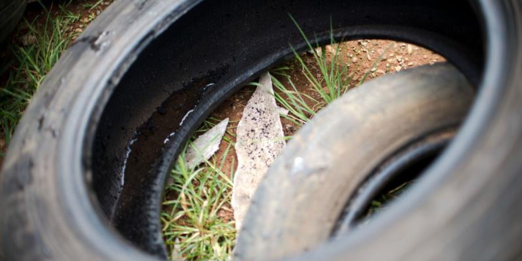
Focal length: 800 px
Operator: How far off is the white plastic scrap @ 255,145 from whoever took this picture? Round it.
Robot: 91 cm
